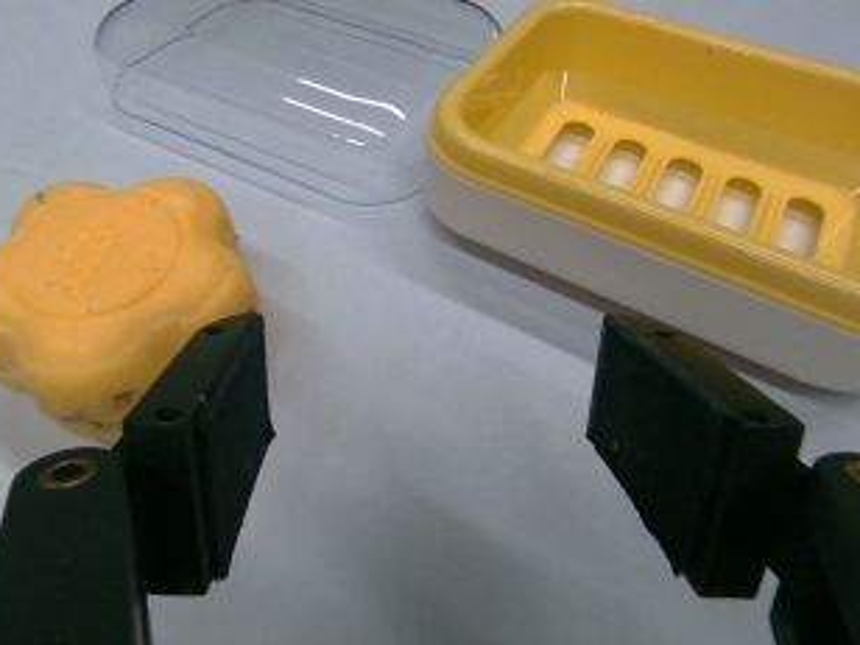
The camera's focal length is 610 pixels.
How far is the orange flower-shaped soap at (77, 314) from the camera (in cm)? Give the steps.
Real size ≈ 6.2 cm
Edge pixels: (6, 384), (207, 187)
Apparent size = √((207 - 6)² + (384 - 187)²) = 281 px
Distance from the camera = focal length × real size / apparent size = 610 × 6.2 / 281 = 13.5 cm
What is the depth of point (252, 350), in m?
0.092
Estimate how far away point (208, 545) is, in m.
0.071
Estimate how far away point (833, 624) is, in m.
0.059
